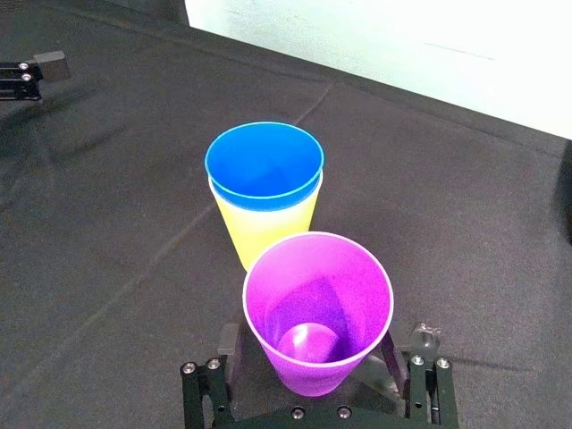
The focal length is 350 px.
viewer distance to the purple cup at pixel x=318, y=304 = 0.205 meters
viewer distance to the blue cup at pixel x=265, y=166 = 0.227 meters
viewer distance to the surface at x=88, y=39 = 0.507 meters
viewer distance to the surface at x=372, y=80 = 0.428 meters
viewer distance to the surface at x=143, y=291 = 0.240 meters
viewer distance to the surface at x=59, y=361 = 0.209 meters
